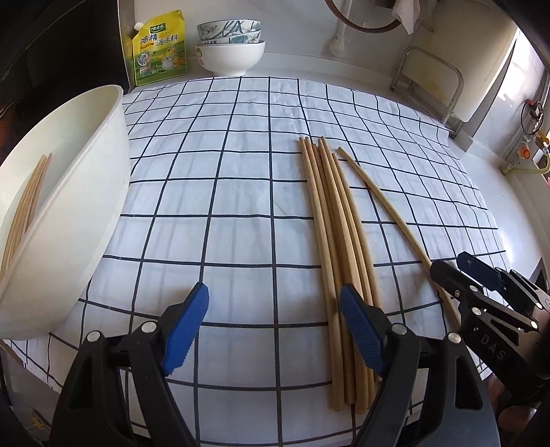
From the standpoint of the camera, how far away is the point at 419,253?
0.15 m

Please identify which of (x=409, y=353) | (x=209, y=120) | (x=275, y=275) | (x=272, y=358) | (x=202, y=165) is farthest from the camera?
(x=209, y=120)

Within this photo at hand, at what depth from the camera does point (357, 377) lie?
97mm

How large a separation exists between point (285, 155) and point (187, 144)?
0.10 metres

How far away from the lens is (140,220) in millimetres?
143

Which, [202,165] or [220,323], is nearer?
[220,323]

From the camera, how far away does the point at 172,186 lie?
16.3cm

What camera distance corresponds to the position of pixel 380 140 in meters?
0.24

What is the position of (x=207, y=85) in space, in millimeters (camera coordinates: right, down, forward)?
(-107, -231, 266)

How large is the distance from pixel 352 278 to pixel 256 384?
0.09 m

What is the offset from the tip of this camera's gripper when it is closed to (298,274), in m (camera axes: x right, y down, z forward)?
(0.016, -0.006, 0.003)

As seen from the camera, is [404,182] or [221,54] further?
[221,54]

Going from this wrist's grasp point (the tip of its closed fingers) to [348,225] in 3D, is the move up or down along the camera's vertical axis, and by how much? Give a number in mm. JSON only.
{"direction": "up", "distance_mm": 39}

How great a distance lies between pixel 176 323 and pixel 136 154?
0.20 meters

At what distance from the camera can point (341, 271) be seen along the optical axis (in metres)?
0.13

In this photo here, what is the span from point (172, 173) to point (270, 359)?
16.9 cm

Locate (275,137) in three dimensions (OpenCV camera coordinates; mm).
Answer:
(1, -99, 209)

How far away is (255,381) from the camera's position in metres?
0.10

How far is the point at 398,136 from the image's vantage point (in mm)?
258

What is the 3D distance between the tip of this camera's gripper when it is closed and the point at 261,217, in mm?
51

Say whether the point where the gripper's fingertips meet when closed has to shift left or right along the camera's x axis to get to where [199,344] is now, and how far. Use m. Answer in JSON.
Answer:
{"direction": "left", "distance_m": 0.043}

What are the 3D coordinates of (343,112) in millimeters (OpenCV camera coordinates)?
(104, -178, 269)

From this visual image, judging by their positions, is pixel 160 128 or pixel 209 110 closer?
pixel 160 128

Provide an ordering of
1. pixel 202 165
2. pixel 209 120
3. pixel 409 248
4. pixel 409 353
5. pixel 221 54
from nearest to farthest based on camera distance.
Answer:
1. pixel 409 353
2. pixel 409 248
3. pixel 202 165
4. pixel 209 120
5. pixel 221 54

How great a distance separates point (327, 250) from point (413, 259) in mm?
83

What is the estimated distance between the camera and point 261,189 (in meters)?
0.17

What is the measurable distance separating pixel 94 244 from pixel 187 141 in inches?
5.72
